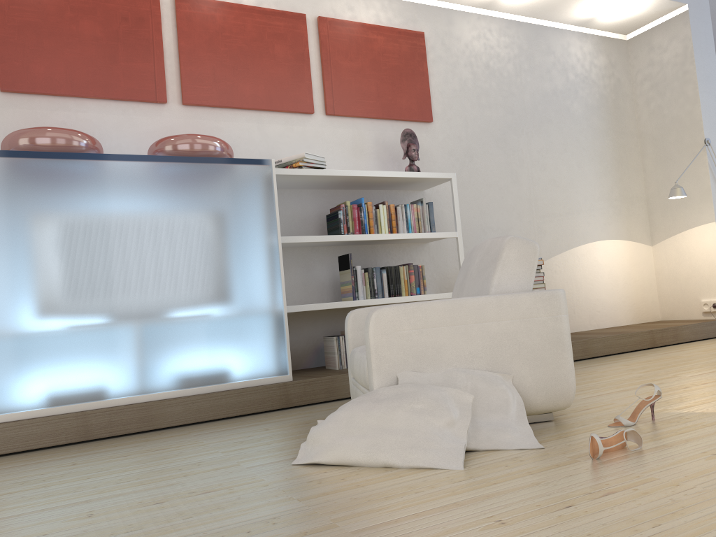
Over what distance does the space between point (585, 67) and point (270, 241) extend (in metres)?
4.22

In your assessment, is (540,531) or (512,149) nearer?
(540,531)

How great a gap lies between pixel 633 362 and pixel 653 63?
3.53 meters

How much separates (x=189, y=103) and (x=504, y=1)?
122 inches

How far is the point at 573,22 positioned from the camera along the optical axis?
622cm

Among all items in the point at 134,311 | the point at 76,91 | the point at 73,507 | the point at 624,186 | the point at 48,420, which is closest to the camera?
the point at 73,507

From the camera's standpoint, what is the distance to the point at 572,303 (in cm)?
592

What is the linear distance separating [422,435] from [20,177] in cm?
249

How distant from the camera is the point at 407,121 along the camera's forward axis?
207 inches

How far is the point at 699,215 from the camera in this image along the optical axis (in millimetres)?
6046

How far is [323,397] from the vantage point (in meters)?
3.88

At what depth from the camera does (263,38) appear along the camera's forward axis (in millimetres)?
4673

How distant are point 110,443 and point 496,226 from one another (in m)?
3.70

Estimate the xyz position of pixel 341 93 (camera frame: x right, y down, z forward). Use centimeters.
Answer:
(-13, -139, 493)

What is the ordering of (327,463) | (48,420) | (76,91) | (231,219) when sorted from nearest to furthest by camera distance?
(327,463)
(48,420)
(231,219)
(76,91)

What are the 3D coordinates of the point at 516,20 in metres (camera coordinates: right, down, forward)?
(1.52, -2.38, 5.94)

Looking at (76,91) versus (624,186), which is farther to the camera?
(624,186)

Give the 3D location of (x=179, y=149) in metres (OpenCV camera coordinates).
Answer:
(-1.08, -0.72, 3.76)

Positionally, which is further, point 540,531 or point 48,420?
point 48,420

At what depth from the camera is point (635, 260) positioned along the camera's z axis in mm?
6383

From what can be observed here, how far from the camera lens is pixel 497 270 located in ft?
9.16

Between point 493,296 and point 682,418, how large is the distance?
918mm

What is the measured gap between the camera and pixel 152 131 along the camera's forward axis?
4.26 metres
